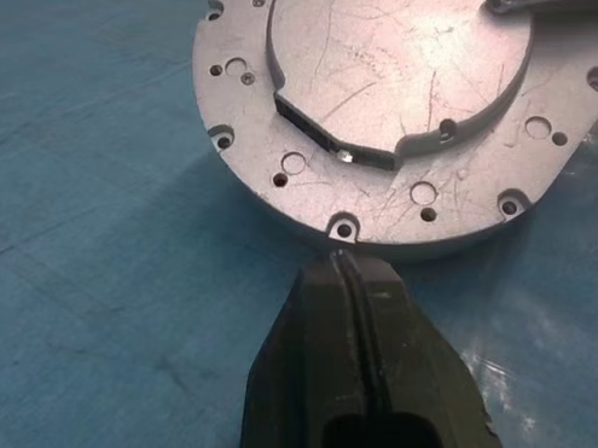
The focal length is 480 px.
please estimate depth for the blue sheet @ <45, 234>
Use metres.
roughly 0.124 metres
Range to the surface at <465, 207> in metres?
roughly 0.105 metres
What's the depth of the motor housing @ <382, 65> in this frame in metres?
roughly 0.111 metres
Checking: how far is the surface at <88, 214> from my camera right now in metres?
roughly 0.131 metres
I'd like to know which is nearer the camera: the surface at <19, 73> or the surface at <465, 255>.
the surface at <465, 255>
